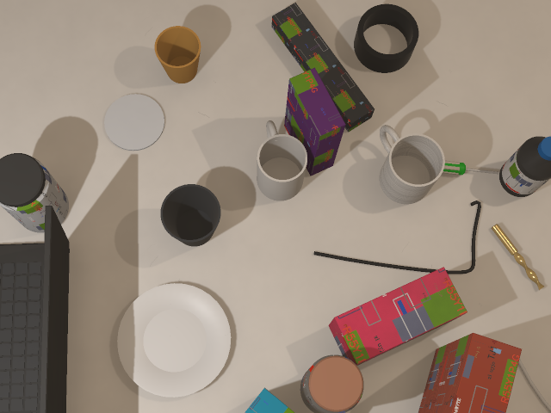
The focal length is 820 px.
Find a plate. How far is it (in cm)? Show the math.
Location: (174, 340)
Endpoints: (133, 380), (214, 299)
Apparent size = √((214 − 133)² + (380 − 299)²) = 115 px
Physical size ≈ 15.7 cm
Distance from the camera = focal length × physical size / apparent size = 820 × 15.7 / 115 = 111.9 cm
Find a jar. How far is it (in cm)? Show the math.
Location: (29, 191)
Endpoints: (6, 210), (51, 175)
Apparent size = √((51 − 6)² + (210 − 175)²) = 57 px
Physical size ≈ 7.3 cm
Distance from the camera = focal length × physical size / apparent size = 820 × 7.3 / 57 = 105.0 cm
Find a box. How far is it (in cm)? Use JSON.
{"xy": [313, 120], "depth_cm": 106.3}
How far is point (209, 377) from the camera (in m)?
1.129
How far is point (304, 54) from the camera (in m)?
1.237
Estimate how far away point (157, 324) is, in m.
1.156
